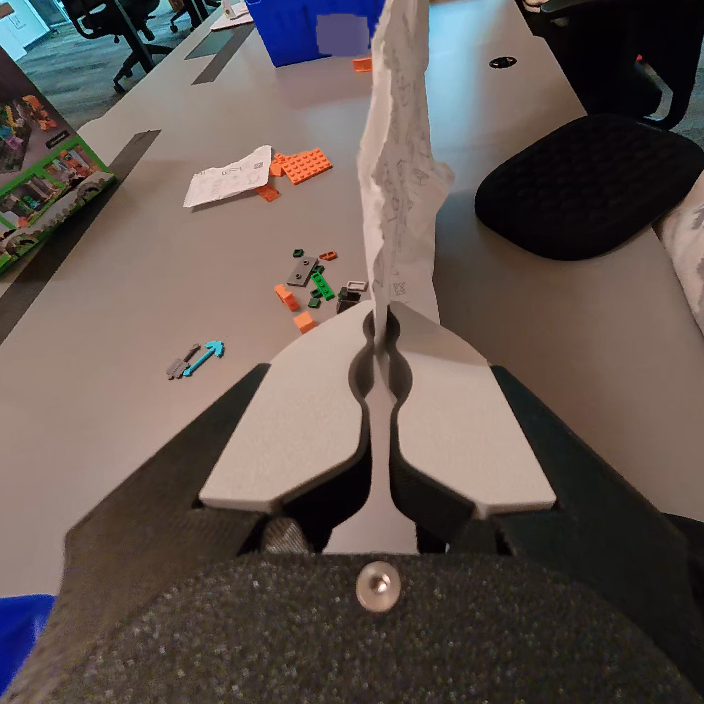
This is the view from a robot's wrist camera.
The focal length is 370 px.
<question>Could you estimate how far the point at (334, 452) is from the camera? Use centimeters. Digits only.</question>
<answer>7.4</answer>
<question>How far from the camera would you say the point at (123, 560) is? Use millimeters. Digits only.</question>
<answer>60</answer>
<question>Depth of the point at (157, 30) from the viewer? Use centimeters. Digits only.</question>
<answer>368.3</answer>
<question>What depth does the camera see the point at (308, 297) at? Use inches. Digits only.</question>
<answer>12.1</answer>
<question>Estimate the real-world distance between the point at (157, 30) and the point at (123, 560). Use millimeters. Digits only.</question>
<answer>5201</answer>
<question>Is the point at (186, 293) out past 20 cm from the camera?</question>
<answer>Yep.</answer>
